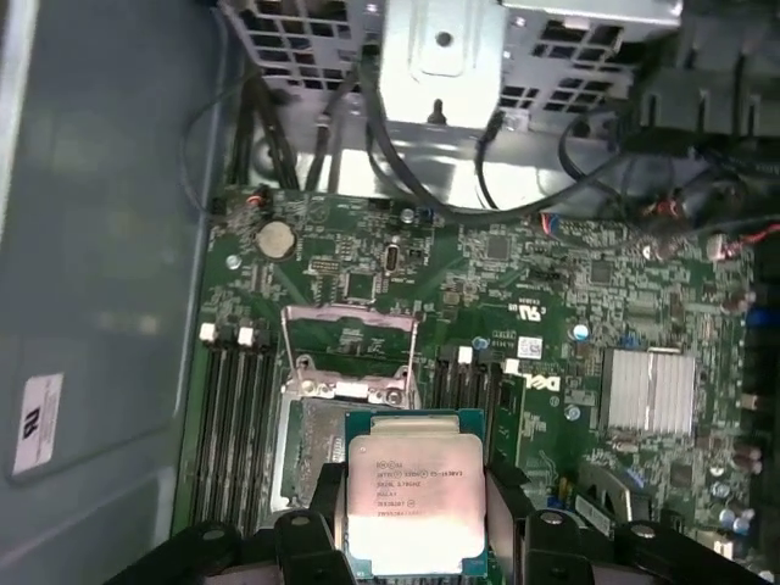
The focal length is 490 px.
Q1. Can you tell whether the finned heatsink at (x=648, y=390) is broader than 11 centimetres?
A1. No

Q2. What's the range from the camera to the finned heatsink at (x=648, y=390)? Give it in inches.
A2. 10.0

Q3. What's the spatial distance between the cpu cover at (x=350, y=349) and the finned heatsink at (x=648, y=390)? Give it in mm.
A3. 160

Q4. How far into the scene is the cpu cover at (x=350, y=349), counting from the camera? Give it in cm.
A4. 26.7

